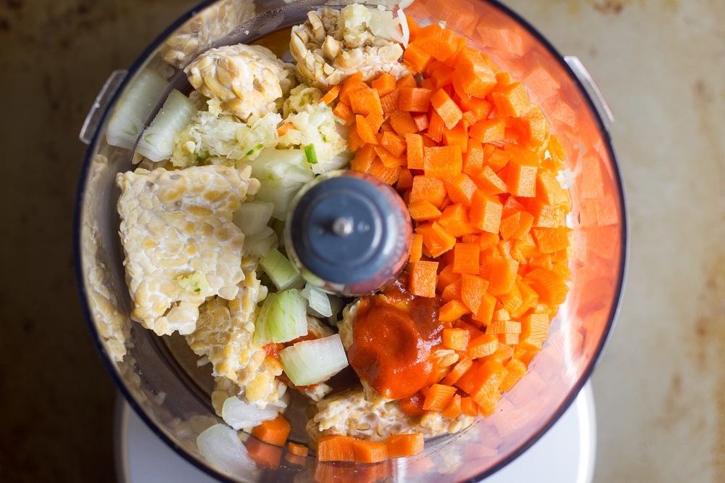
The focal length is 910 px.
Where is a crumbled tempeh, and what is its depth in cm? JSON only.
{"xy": [181, 241], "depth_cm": 33.3}
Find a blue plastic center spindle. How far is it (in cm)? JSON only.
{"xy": [348, 233], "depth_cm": 30.9}
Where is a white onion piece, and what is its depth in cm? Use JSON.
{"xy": [314, 360], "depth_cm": 34.3}
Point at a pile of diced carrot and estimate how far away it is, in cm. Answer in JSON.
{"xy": [460, 220], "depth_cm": 34.3}
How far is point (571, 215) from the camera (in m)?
0.362
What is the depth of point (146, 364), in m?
0.349
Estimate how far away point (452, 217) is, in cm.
34.4
